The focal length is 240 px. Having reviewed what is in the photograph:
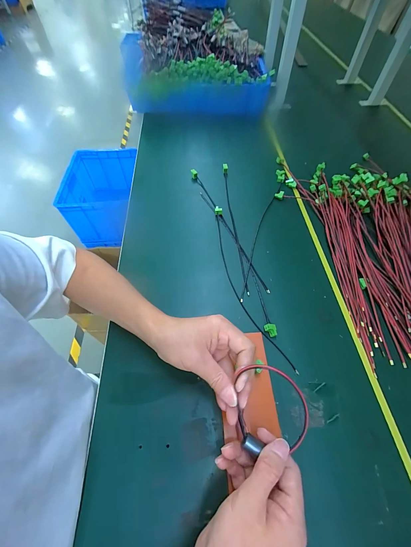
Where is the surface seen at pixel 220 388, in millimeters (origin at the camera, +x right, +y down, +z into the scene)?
(17, 127, 261)

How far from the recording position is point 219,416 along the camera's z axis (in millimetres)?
316

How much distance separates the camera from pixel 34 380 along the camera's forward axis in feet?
0.753

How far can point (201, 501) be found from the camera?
0.266m

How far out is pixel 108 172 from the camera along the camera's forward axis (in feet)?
4.251

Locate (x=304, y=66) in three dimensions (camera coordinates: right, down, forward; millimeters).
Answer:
(395, -830, 943)

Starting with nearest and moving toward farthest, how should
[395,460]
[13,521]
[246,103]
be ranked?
1. [13,521]
2. [395,460]
3. [246,103]

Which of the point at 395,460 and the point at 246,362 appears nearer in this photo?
the point at 246,362

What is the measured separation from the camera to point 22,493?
189 millimetres

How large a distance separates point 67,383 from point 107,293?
11.9cm

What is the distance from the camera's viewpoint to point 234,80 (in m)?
0.697

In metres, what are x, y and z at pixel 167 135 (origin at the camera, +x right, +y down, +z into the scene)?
(-0.101, -0.365, 0.624)

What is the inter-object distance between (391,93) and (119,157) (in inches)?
44.78

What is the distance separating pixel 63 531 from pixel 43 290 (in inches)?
9.79

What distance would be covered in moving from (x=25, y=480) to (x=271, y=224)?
0.505 metres

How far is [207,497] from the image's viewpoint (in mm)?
269

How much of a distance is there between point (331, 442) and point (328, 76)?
1295 millimetres

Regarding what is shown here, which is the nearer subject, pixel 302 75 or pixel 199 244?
pixel 199 244

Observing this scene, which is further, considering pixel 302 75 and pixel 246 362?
pixel 302 75

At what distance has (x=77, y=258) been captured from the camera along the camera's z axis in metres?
0.357

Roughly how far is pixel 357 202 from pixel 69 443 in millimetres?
634

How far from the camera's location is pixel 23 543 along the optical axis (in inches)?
7.36

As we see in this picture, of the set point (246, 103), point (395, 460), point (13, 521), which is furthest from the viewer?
point (246, 103)
